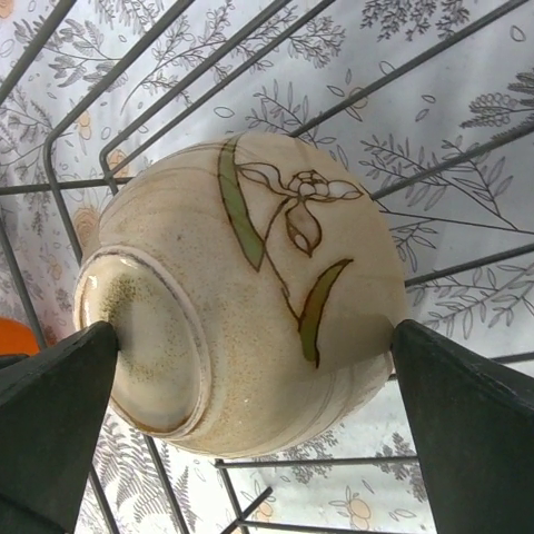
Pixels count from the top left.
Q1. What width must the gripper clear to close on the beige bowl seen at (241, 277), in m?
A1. 0.085 meters

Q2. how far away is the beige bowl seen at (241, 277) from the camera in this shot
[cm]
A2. 12.0 centimeters

